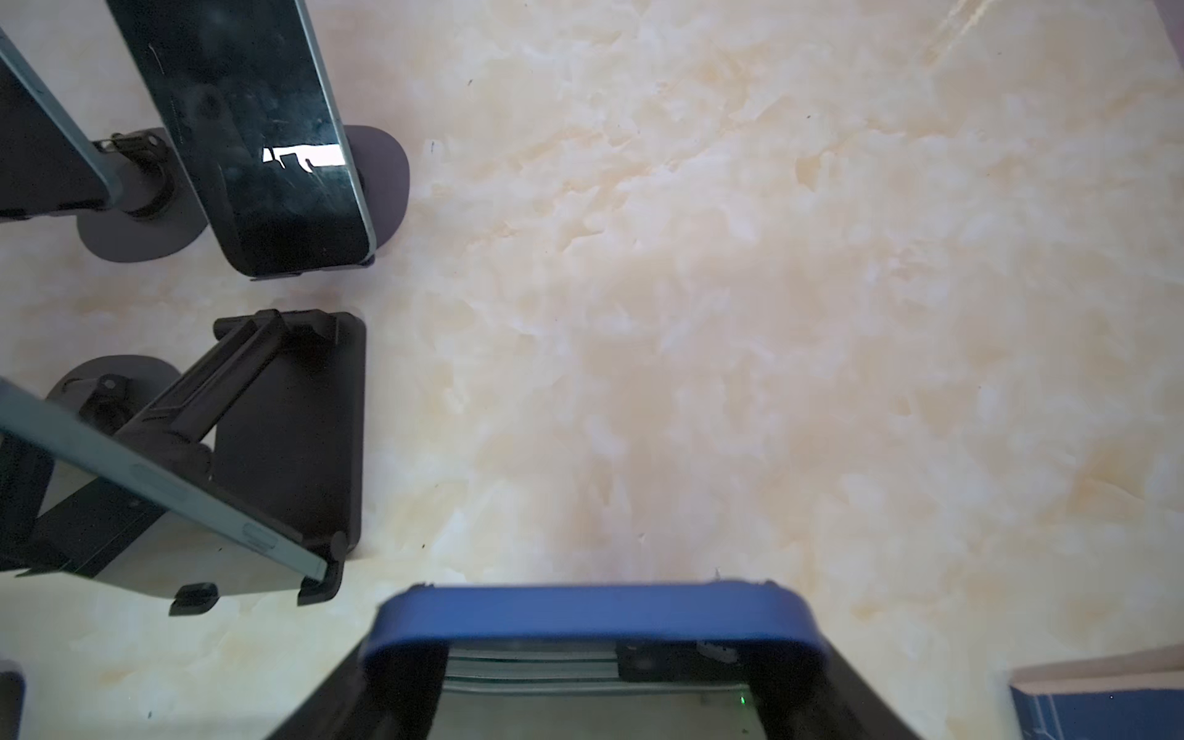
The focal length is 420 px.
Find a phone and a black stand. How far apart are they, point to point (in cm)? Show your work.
Phone: at (228, 57), depth ≈ 16.9 cm
Black stand: at (154, 222), depth ≈ 24.0 cm
Difference across the image ≈ 11.2 cm
Depth difference = 24.0 - 16.9 = 7.1 cm
Straight-line distance = √(difference across the image² + depth difference²) = √(11.2² + 7.1²) = 13.3 cm
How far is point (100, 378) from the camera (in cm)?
21.4
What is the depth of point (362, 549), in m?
0.20
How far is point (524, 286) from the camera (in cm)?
22.9
